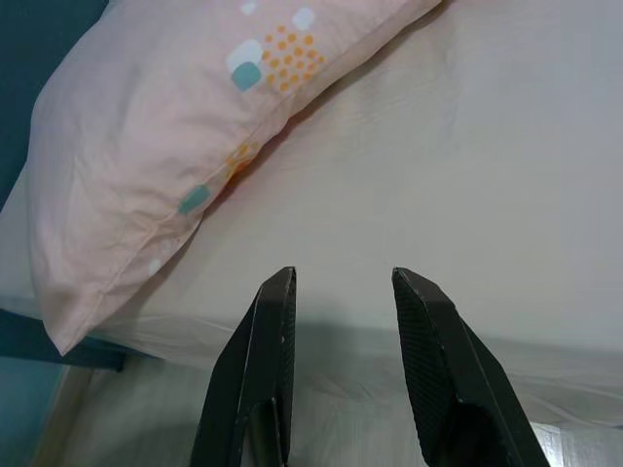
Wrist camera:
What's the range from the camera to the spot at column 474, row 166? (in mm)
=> 346 millimeters.
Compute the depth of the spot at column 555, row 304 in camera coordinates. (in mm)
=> 283 millimeters.
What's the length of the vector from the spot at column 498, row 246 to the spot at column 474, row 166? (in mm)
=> 76 millimeters.
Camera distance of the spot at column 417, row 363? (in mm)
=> 92 millimeters.
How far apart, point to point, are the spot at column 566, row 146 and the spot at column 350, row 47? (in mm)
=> 207 millimeters.
